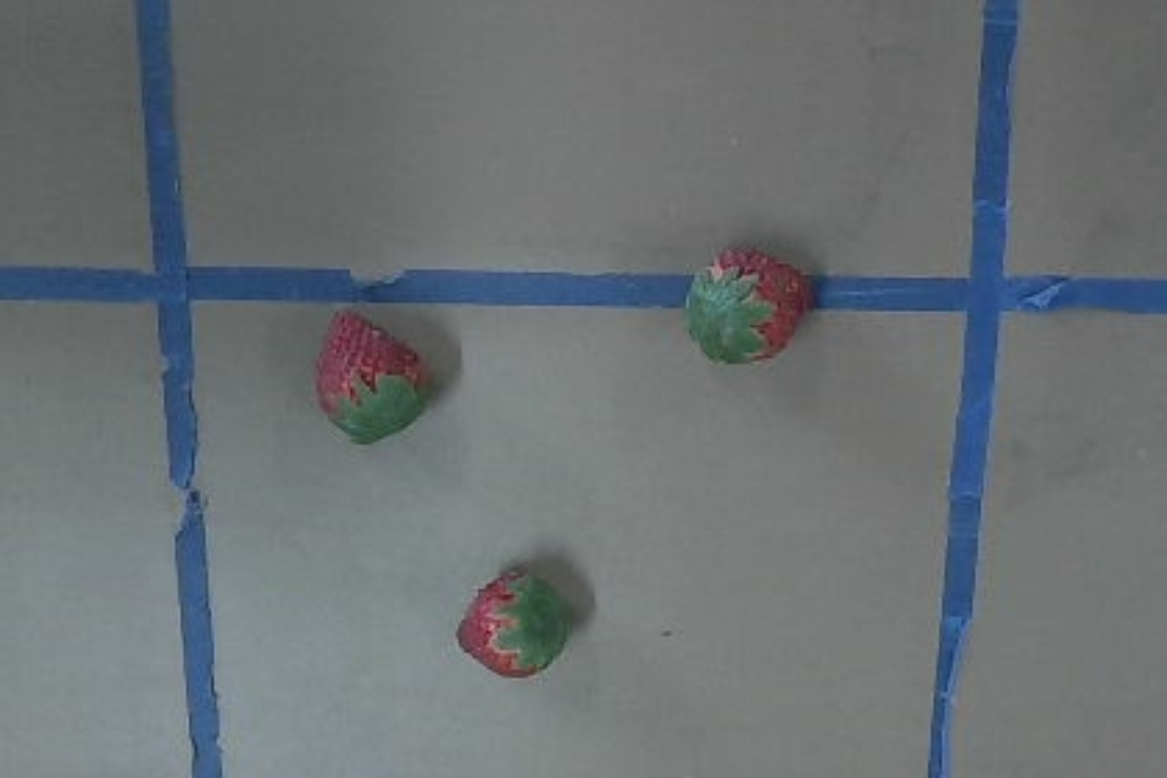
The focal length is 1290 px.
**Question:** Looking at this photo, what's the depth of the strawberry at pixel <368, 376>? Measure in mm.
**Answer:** 362

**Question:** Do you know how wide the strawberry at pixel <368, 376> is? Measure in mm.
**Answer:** 32

